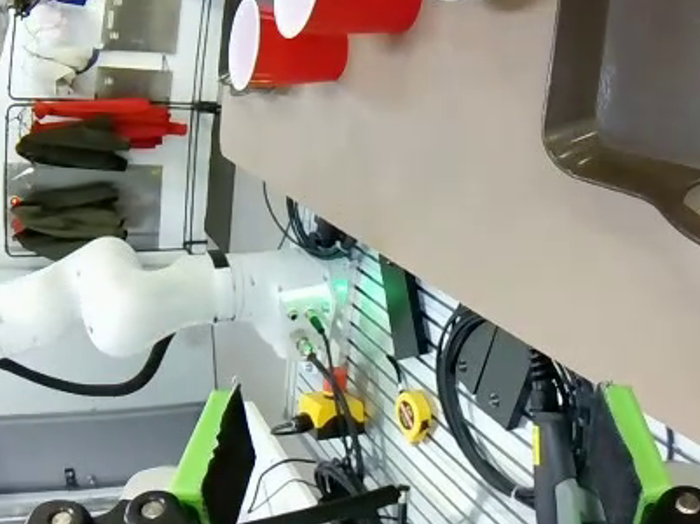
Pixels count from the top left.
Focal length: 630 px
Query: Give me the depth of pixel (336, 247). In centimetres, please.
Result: 97.2 centimetres
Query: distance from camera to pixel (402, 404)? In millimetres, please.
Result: 830 millimetres
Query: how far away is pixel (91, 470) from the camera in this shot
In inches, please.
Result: 189.1 inches
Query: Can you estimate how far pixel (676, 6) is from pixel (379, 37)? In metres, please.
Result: 0.344 metres
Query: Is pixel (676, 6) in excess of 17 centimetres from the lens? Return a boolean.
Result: True
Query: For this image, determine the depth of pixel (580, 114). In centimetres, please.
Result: 35.3 centimetres
